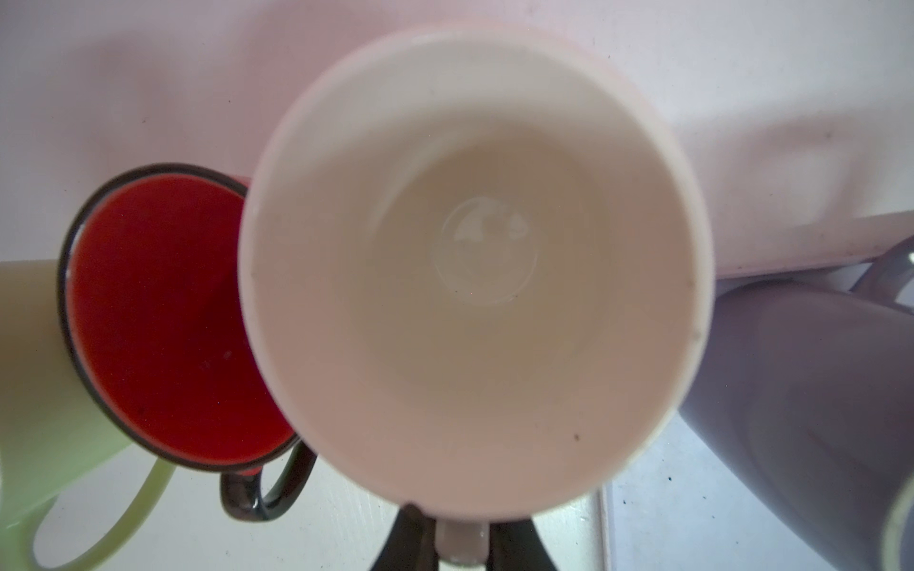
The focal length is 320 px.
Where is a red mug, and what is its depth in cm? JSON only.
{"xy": [147, 276], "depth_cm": 11.6}
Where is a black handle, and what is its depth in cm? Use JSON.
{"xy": [245, 504], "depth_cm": 11.3}
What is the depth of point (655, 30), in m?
0.140
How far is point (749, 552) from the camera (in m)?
0.176
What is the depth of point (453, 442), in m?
0.081
